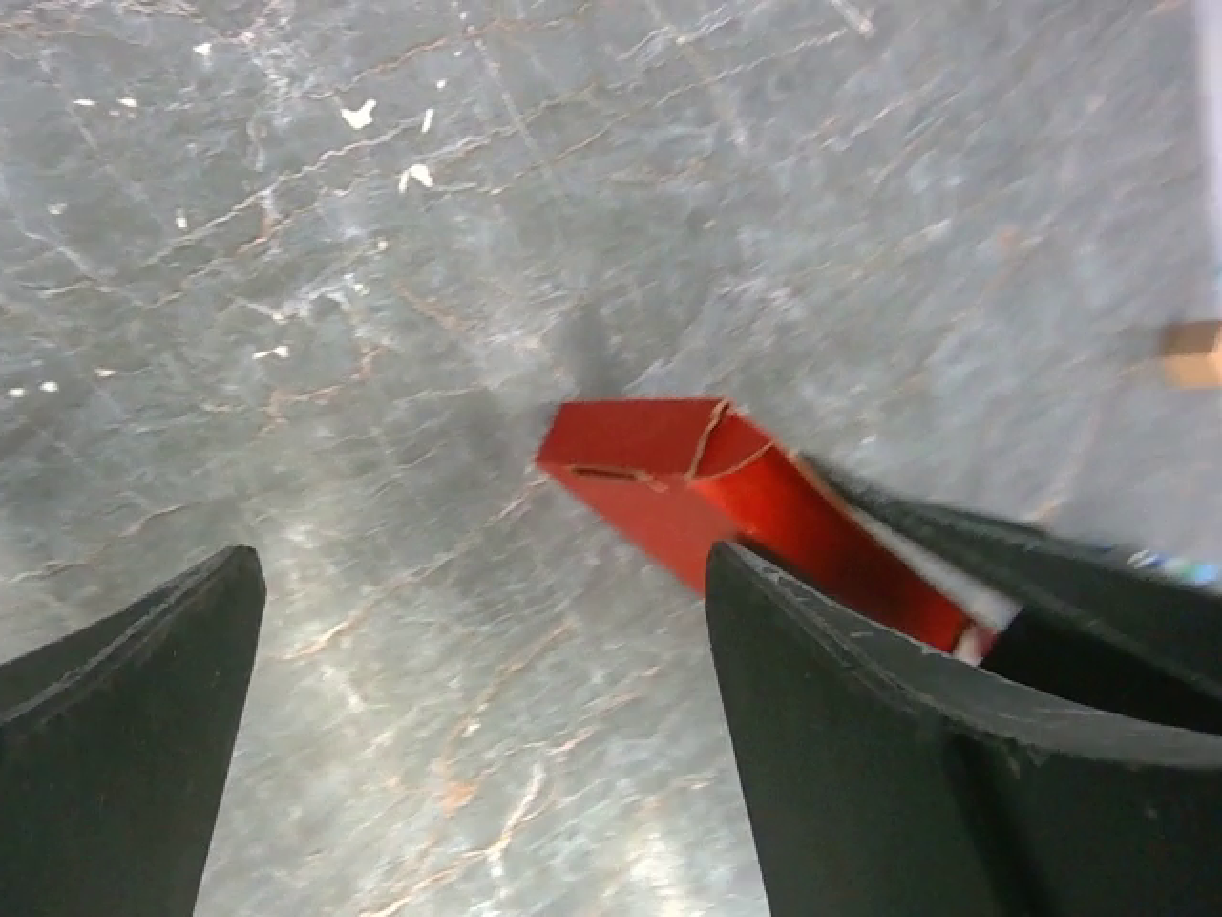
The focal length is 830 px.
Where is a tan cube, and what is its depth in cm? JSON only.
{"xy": [1205, 348], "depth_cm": 49.6}
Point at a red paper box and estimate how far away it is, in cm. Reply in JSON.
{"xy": [694, 482], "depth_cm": 21.2}
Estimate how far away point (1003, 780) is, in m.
0.065
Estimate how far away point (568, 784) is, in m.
0.292
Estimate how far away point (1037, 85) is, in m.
0.435
